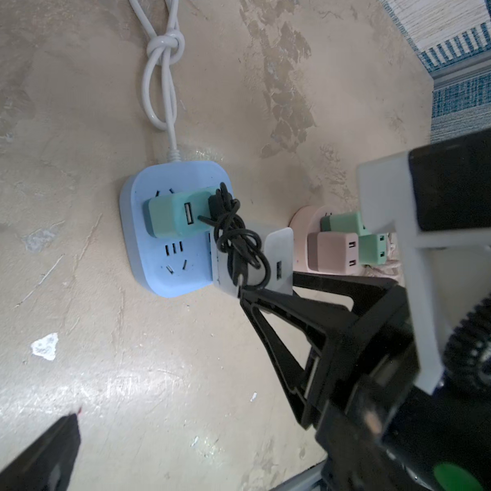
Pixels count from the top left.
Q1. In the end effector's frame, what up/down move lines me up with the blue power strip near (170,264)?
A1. Down: 3.0 cm

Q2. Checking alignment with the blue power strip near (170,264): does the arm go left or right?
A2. Left

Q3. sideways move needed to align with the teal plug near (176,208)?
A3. Left: 2.3 cm

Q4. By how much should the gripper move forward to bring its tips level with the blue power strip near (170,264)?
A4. 12.7 cm

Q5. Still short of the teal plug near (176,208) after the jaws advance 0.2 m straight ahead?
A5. No

